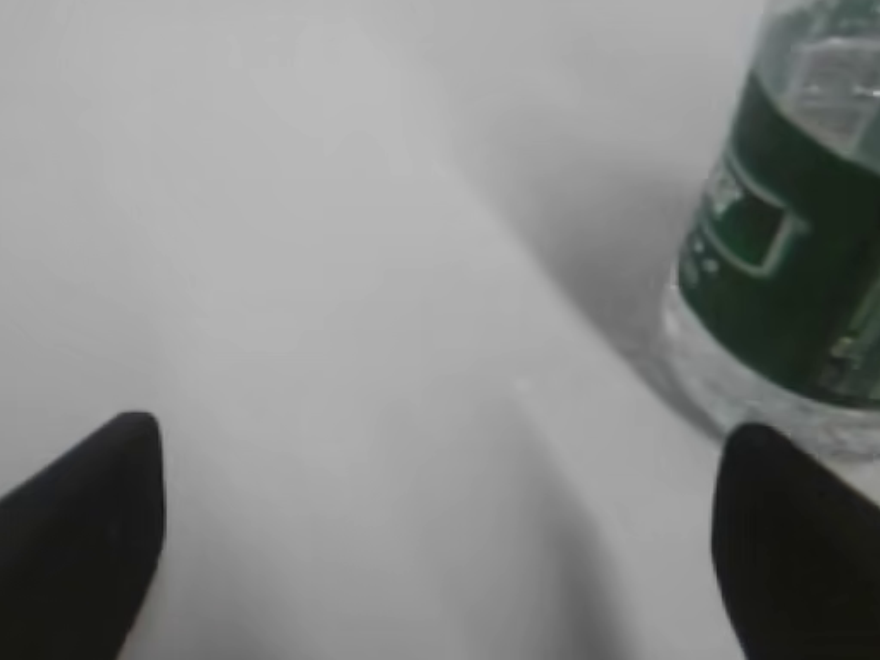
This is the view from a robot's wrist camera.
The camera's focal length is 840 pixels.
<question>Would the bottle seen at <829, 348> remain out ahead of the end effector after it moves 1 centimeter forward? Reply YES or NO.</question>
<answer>YES</answer>
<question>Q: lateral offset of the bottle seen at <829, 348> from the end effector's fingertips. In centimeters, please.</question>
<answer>6.5 centimeters to the right.</answer>
